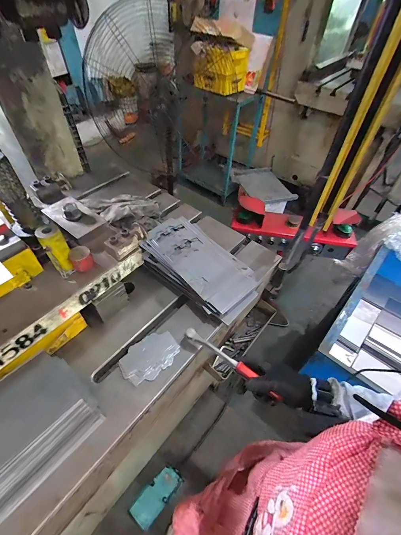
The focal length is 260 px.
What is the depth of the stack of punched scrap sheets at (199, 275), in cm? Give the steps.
Edges: (153, 228), (242, 302)
True size: about 29.8 cm
Size in pixels = sqrt((242 - 153)^2 + (302 - 228)^2) = 116 px
Distance from the camera = focal length * true size / size in pixels = 260 * 29.8 / 116 = 66.8 cm
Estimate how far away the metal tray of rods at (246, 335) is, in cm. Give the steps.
Edges: (269, 304), (213, 376)
True size: about 30.8 cm
Size in pixels = sqrt((269 - 213)^2 + (376 - 304)^2) = 91 px
Distance from the camera = focal length * true size / size in pixels = 260 * 30.8 / 91 = 88.0 cm
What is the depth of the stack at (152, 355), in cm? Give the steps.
Edges: (124, 379), (173, 336)
True size: about 13.5 cm
Size in pixels = sqrt((173 - 124)^2 + (379 - 336)^2) = 65 px
Distance from the camera = focal length * true size / size in pixels = 260 * 13.5 / 65 = 54.0 cm
